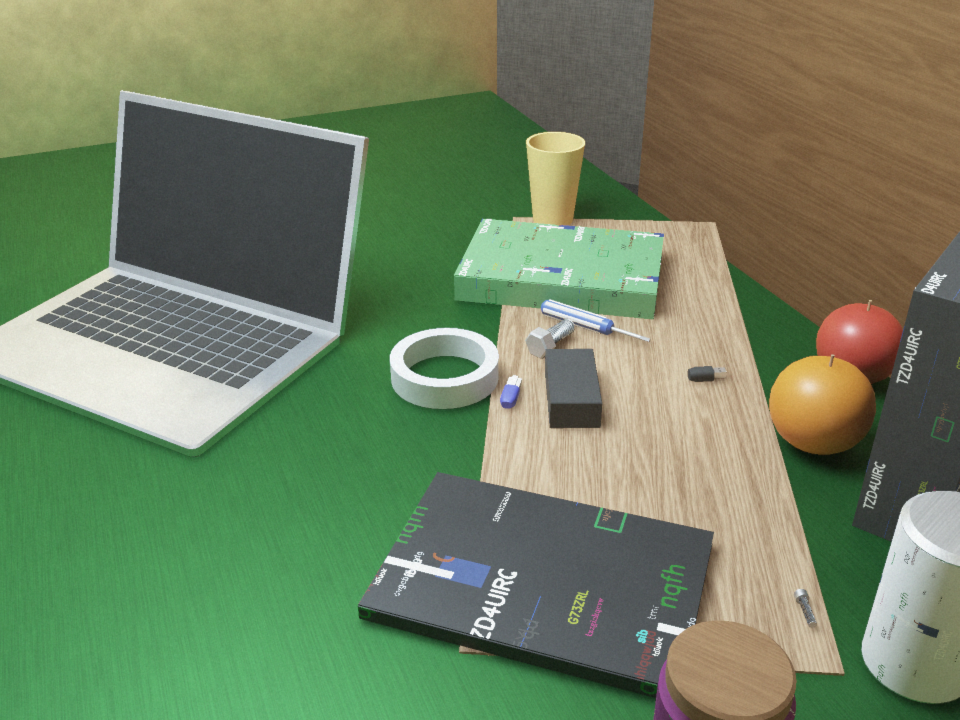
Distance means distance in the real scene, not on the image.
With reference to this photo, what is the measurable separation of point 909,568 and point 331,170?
0.62 metres

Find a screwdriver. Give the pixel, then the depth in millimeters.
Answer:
(583, 319), 977 millimeters

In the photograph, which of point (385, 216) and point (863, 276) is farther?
point (863, 276)

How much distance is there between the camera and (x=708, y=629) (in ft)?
1.71

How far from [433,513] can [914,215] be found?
848 mm

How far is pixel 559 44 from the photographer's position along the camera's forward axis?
130.92 inches

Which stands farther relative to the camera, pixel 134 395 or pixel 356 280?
pixel 356 280

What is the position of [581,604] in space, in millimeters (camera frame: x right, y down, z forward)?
(68, 165, 659)

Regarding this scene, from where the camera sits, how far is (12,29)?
4.364 feet

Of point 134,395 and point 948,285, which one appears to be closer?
point 948,285

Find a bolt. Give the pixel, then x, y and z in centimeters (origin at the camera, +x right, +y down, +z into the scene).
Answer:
[805,606], at (22.1, 16.7, 66.3)

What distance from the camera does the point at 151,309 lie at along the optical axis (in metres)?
1.01

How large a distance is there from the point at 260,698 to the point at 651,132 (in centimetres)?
142.4

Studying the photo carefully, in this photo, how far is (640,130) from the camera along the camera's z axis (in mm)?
3348

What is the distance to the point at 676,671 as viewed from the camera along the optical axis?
499 mm

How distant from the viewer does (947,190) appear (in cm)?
120.3

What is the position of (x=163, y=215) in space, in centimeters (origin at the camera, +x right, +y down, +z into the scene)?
(-33.7, -15.4, 104.1)

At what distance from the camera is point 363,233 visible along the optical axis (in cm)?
118.3

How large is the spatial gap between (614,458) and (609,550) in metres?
0.12
